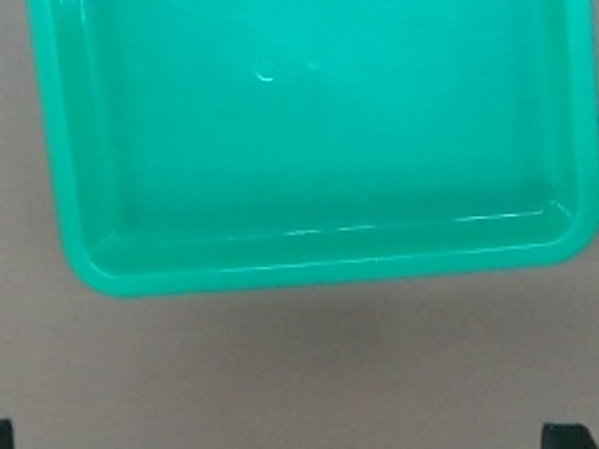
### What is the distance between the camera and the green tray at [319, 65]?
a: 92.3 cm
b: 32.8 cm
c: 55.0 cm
c: 55.0 cm

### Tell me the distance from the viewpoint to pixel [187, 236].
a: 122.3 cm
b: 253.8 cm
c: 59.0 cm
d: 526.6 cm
c: 59.0 cm

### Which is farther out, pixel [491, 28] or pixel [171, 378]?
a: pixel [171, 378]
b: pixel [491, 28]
a: pixel [171, 378]

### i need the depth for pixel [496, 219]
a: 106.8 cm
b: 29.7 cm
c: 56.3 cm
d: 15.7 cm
c: 56.3 cm

